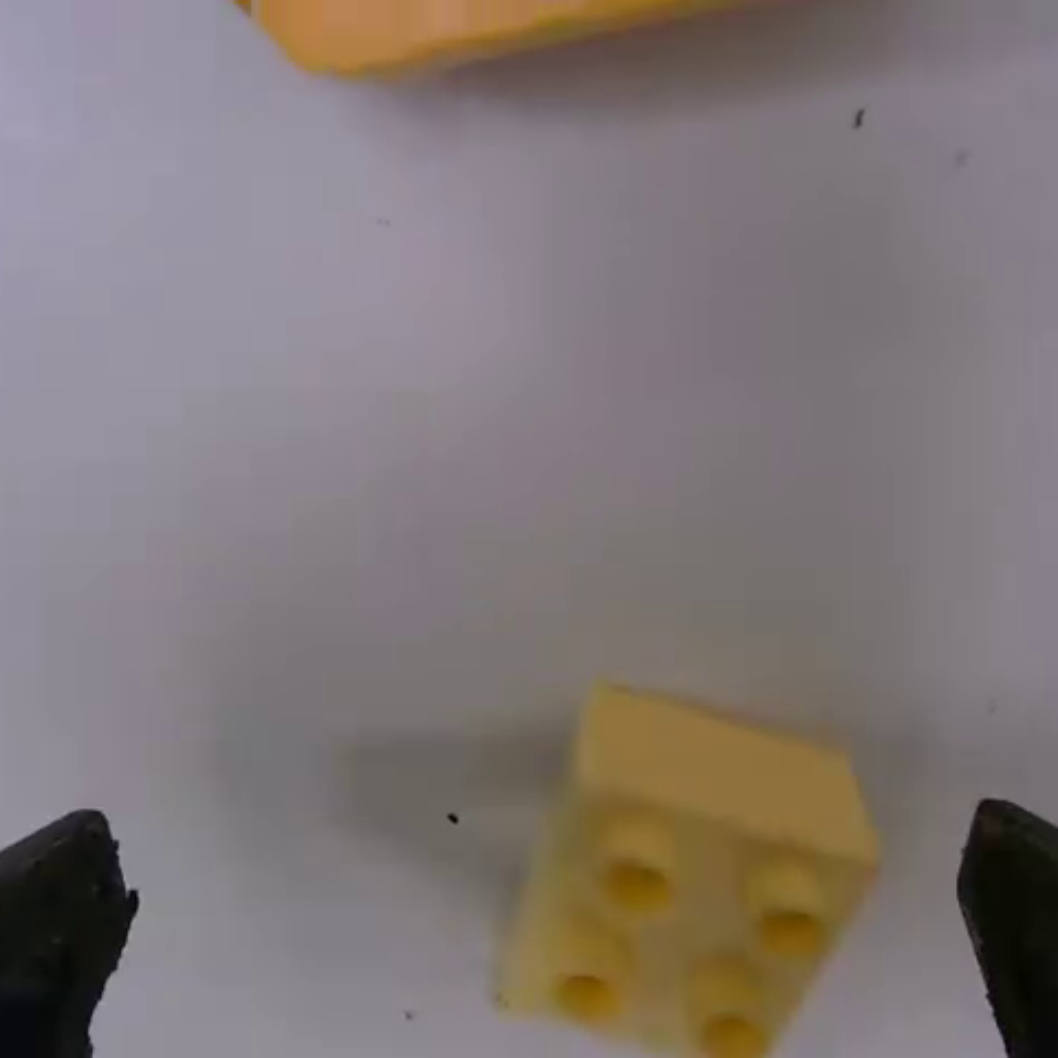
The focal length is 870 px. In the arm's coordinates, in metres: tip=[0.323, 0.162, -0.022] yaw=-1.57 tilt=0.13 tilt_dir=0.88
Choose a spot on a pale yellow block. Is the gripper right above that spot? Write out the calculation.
Pale yellow block: at (693, 880)
Going straight down, the gripper lands at: (542, 856)
Error right in the image: about 0.016 m
Error up in the image: about 0.002 m
Image right, in the arm's axes = (cos(yaw), sin(yaw)) = (cos(-1.57), sin(-1.57)) = (0.001, -1.000)
Image up, in the arm's axes = (-sin(yaw), cos(yaw)) = (1.000, 0.001)
Move = error right * image right + error up * image up = 0.016 * (0.001, -1.000) + 0.002 * (1.000, 0.001) = (0.002, -0.016) m
Target = tip + move = (0.323, 0.162) + (0.002, -0.016) = (0.325, 0.146) m
Distance to move = sqrt(0.002^2 + (-0.016)^2) = 0.016 m
Lined up (within 0.02 m)? 0.016 < 0.02, so yes
